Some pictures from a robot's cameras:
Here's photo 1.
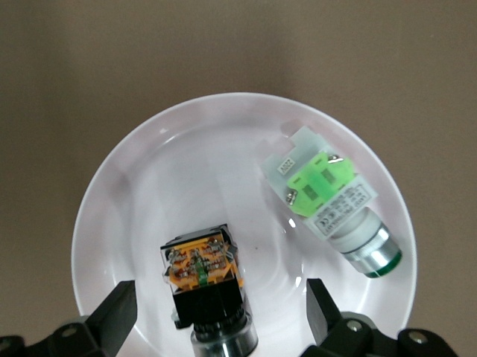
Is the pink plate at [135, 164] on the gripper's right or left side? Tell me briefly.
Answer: Left, I think.
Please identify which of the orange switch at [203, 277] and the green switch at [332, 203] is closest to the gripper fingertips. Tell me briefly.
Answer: That's the orange switch.
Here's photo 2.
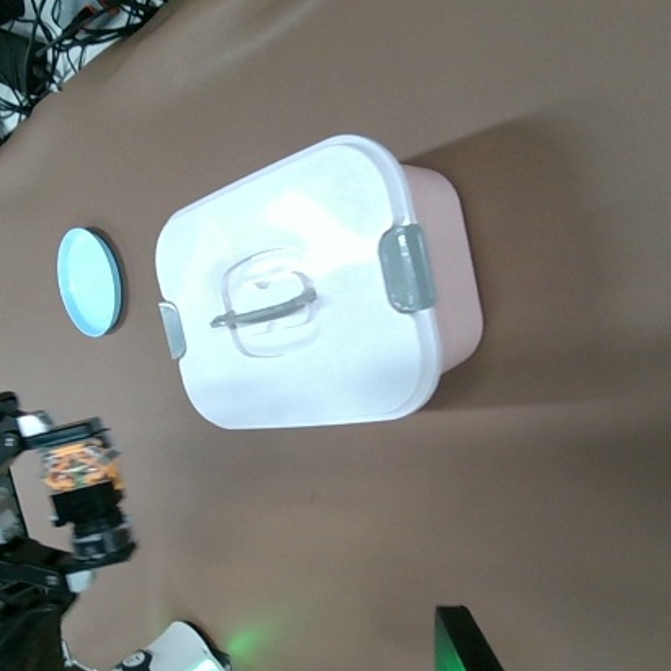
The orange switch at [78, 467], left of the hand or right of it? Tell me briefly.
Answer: Easy: left.
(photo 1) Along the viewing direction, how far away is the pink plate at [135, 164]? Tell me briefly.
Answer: The depth is 163 millimetres.
